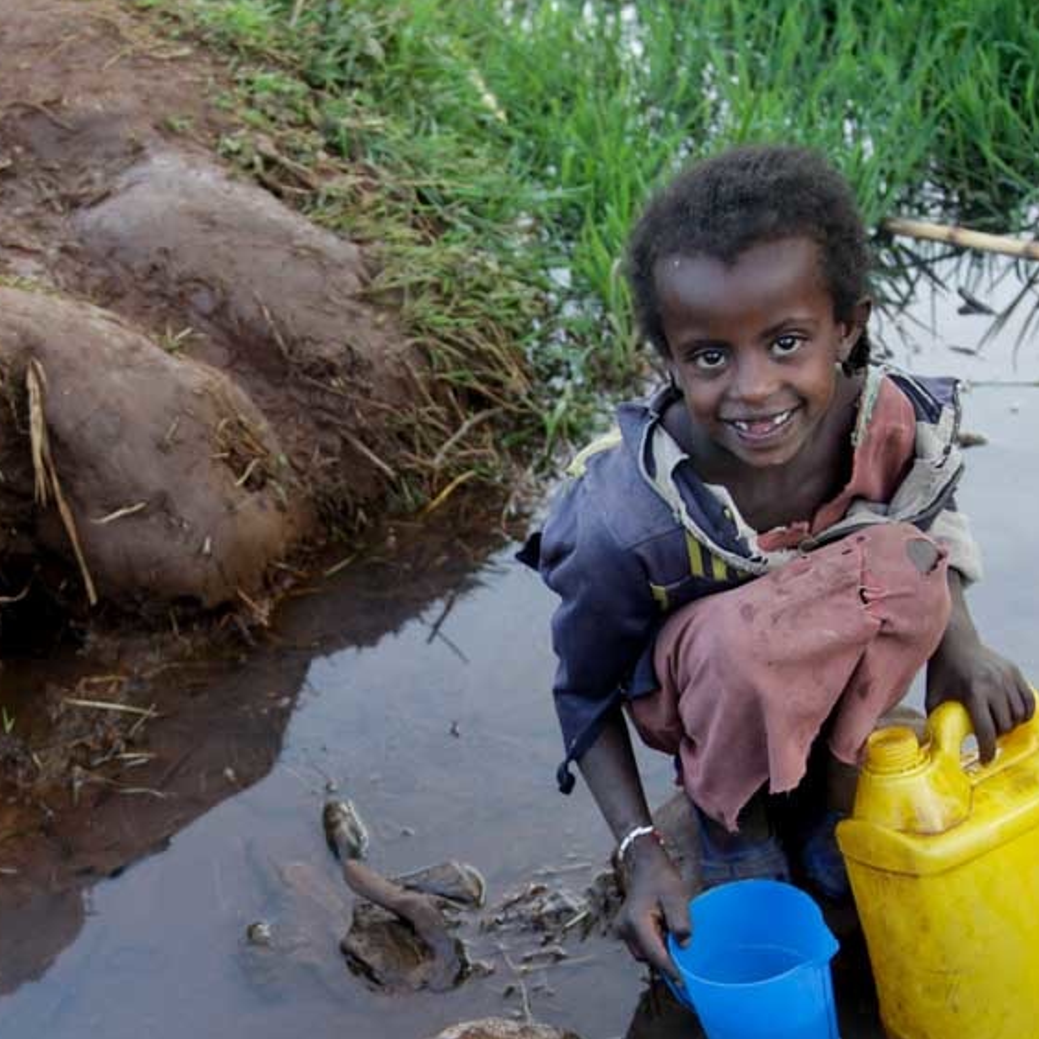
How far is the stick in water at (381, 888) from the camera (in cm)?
280.7
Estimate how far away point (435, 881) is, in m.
2.918
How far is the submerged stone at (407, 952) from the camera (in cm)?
277.1
